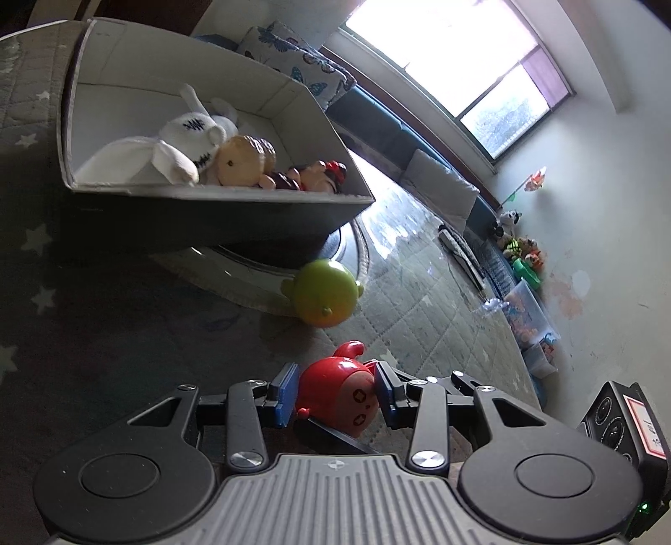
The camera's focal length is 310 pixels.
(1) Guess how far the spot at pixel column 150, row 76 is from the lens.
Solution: 194 mm
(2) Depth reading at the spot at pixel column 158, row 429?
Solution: 65 mm
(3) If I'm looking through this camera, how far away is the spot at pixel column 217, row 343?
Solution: 175 mm
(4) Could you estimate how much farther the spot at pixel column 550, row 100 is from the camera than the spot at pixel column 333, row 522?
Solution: 2106 mm
